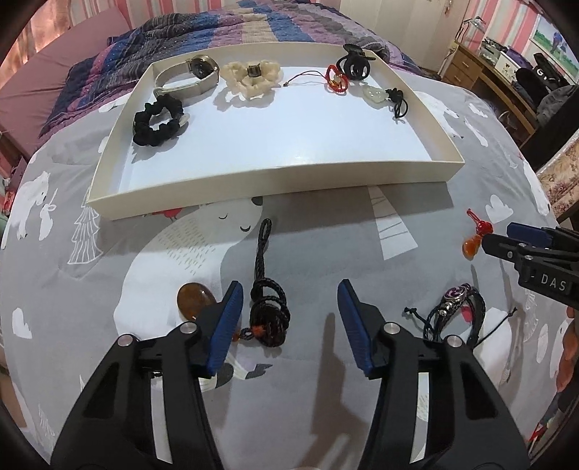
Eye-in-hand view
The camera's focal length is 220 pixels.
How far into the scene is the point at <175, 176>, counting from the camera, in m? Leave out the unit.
0.164
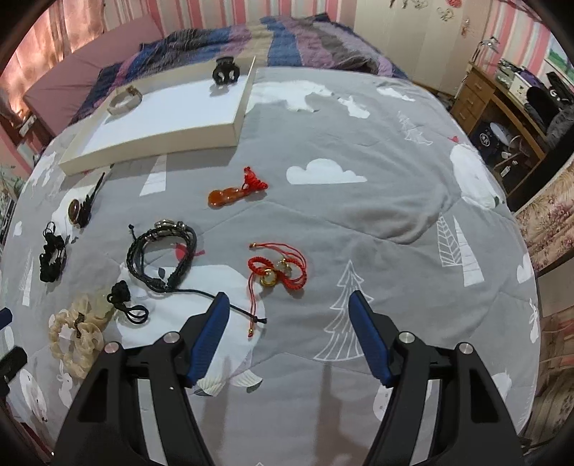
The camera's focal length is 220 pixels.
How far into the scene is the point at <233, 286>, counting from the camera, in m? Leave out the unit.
0.167
